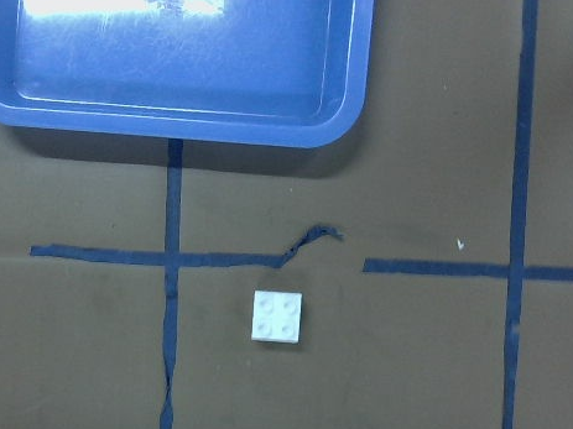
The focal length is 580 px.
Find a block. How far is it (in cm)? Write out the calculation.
Location: (277, 308)
Opposite edges: (274, 342), (278, 292)
Size in the image = √((278 - 274)² + (342 - 292)²) = 50 px
Real size ≈ 3.3 cm
Distance = focal length · real size / size in the image = 580 · 3.3 / 50 = 38.3 cm
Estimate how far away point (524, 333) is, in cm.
39.8
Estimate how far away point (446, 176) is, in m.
0.396
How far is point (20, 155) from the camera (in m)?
0.409
